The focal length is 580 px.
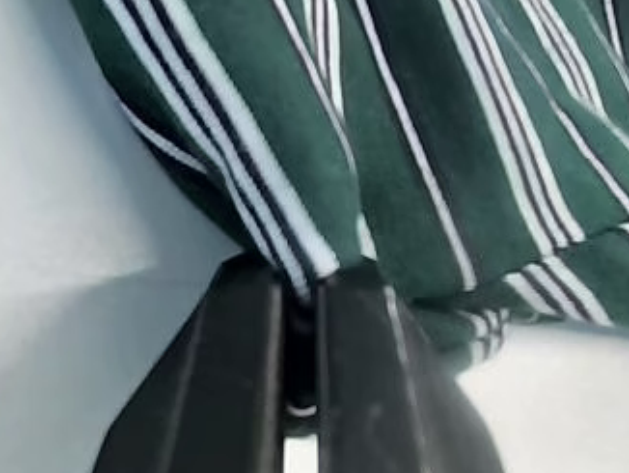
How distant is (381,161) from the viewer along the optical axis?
0.12 meters

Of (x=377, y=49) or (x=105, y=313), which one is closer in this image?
(x=105, y=313)

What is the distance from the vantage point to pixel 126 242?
0.316ft

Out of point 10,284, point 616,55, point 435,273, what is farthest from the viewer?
point 616,55

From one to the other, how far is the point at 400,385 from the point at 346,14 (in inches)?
3.38

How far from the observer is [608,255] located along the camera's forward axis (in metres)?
0.15

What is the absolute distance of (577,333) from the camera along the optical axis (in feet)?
0.52

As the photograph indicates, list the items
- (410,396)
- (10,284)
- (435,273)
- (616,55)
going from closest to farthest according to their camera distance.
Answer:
(410,396) < (10,284) < (435,273) < (616,55)

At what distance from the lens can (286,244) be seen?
8.6 cm

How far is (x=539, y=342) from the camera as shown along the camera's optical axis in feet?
0.48

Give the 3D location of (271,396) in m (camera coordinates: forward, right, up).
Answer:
(0.064, -0.005, -0.017)

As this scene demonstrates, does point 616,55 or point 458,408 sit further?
point 616,55

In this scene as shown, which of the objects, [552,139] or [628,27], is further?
[628,27]

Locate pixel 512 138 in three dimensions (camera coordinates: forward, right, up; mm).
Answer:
(137, 46, 23)

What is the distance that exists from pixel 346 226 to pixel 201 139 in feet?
0.09

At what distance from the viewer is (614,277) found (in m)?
0.15

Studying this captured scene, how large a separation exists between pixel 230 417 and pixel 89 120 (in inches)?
2.35

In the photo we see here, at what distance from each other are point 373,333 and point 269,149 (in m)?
0.03

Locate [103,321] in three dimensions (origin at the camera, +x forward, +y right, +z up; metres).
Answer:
(0.092, -0.034, -0.013)

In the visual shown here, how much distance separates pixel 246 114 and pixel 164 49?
1.7 cm

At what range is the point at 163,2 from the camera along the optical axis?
89mm

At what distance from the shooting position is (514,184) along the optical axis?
136 mm

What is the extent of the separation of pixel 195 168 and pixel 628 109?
0.503 feet
